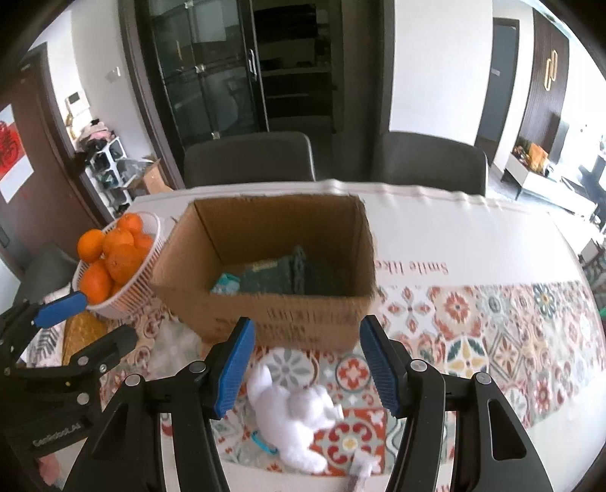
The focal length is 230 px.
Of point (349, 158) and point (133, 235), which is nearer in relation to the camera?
point (133, 235)

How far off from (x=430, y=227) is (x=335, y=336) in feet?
1.127

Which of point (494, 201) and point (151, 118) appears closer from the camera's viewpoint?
point (494, 201)

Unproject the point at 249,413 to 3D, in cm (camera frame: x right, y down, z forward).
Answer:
(-7.6, 20.4, 25.7)

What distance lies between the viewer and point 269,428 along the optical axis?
205mm

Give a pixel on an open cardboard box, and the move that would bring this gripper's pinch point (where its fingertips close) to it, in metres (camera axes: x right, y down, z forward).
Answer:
(303,314), offset (-0.004, 0.012, 0.077)

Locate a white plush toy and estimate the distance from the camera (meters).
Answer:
(299, 412), 0.208 meters

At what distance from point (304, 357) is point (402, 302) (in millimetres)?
174

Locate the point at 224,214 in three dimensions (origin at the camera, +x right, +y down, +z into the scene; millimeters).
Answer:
(-115, -65, 309)

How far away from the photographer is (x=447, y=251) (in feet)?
1.318

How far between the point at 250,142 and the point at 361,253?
0.445 metres

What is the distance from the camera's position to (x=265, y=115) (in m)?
1.225

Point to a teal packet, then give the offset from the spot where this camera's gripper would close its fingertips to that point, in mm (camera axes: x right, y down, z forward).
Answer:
(227,282), offset (-121, -4, 210)

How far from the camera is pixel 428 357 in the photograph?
0.286 m

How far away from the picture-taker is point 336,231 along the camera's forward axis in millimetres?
318

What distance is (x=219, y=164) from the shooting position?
0.564 metres

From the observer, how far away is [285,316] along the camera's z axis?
213mm

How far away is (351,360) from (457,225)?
1.251 ft

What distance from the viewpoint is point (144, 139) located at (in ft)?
3.939

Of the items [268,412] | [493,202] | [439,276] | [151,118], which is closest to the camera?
[268,412]
